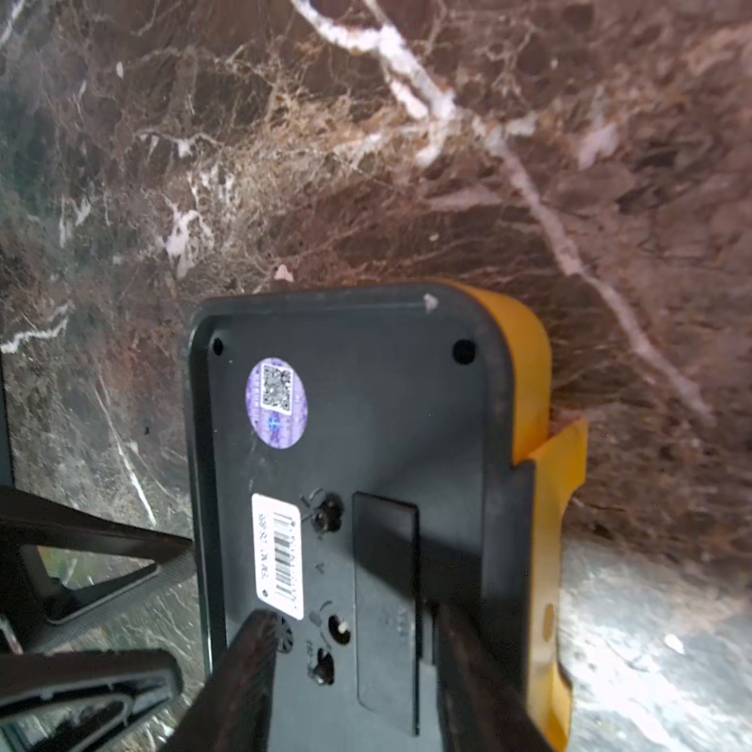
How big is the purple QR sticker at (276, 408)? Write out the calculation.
Actual size ≈ 2.2 cm
Endpoints: (276, 358), (276, 447)
Size in pixels = 447 - 358 = 89 px
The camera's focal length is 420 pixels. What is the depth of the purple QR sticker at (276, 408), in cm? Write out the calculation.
Depth = focal length × actual size / size in pixels = 420 × 2.2 / 89 = 10.4 cm
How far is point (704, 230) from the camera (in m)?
0.088
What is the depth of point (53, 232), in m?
0.256
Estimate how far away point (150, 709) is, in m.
0.129
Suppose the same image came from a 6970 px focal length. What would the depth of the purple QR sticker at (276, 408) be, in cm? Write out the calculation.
Depth = focal length × actual size / size in pixels = 6970 × 2.2 / 89 = 172.3 cm
